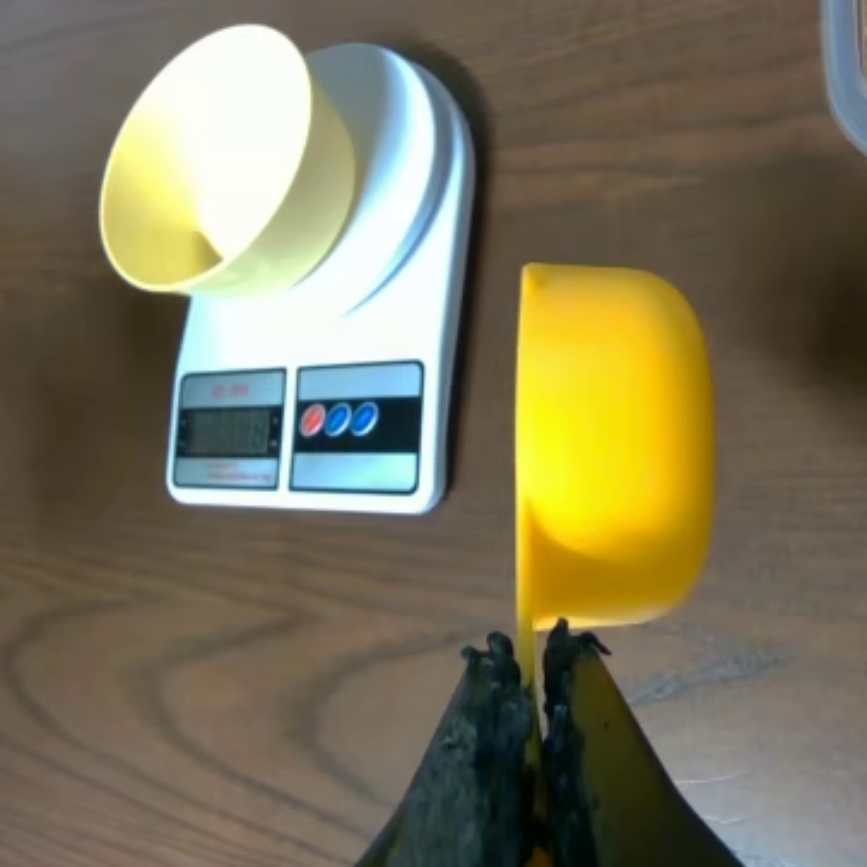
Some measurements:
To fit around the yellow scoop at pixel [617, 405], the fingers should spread 2.6 centimetres.
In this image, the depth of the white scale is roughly 34.7 centimetres.
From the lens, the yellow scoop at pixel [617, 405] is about 9.9 centimetres away.
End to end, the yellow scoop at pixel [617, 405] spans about 4.9 centimetres.
